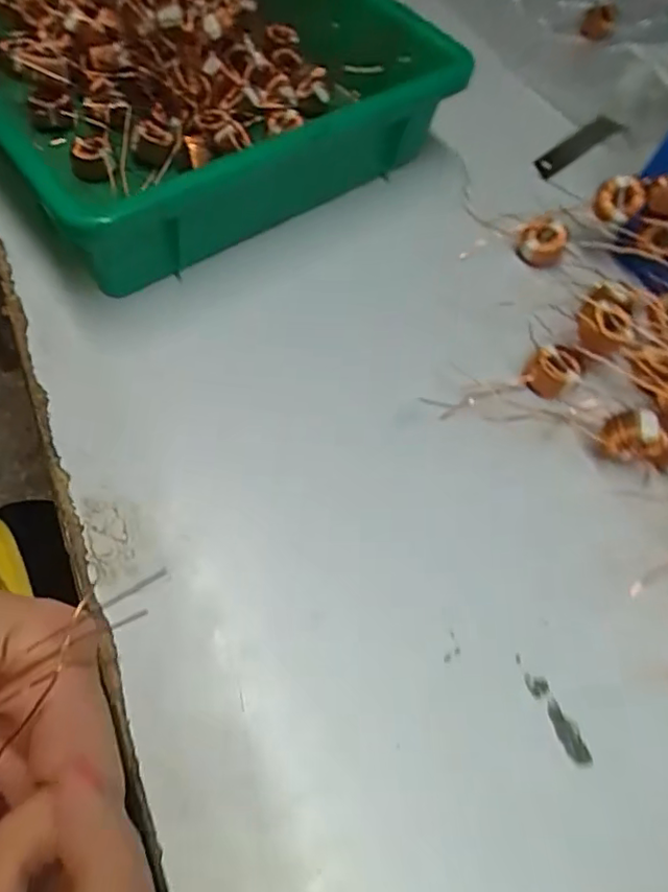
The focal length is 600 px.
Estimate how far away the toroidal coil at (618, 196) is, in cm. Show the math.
Opposite edges: (592, 200), (646, 200)
True size: about 2.8 cm
Size in the image = 646 - 592 = 54 px
Distance from the camera = focal length * true size / size in the image = 600 * 2.8 / 54 = 31.1 cm
